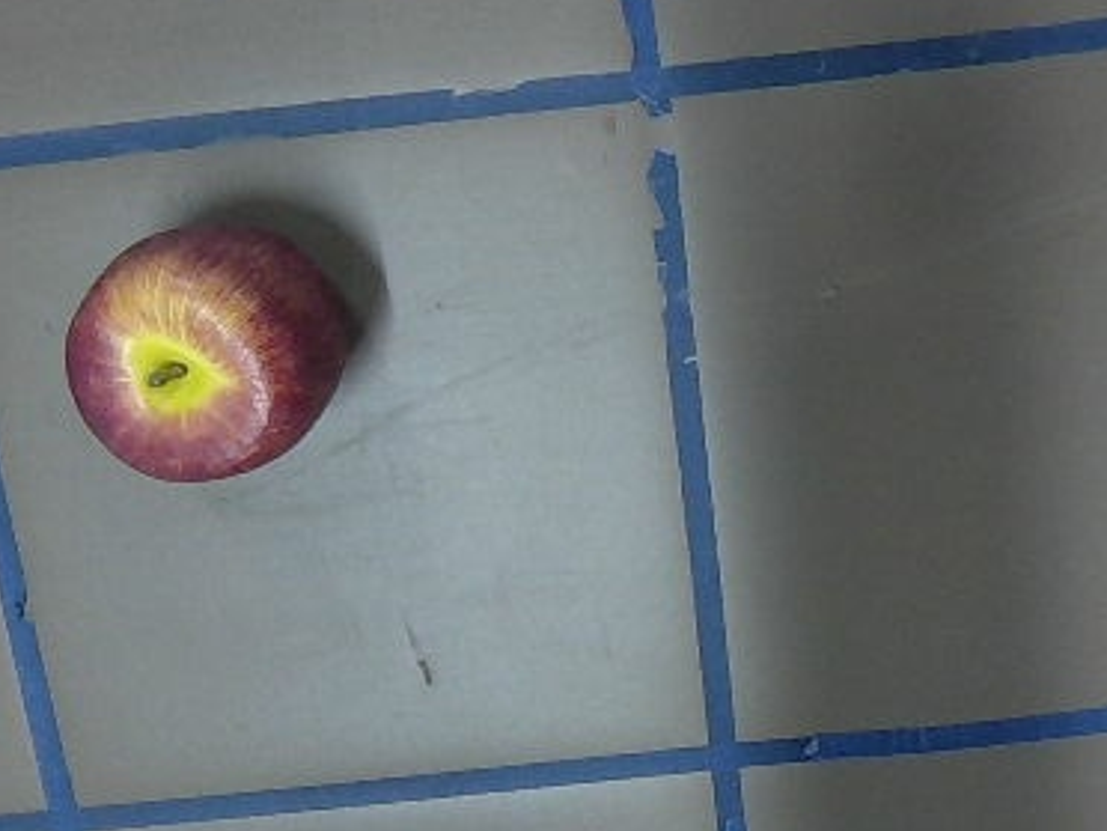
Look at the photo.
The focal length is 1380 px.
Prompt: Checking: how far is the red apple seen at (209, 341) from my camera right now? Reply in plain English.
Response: The image puts the red apple seen at (209, 341) at a depth of 16.0 in.

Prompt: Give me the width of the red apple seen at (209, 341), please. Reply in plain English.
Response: The width of the red apple seen at (209, 341) is 3.3 in.

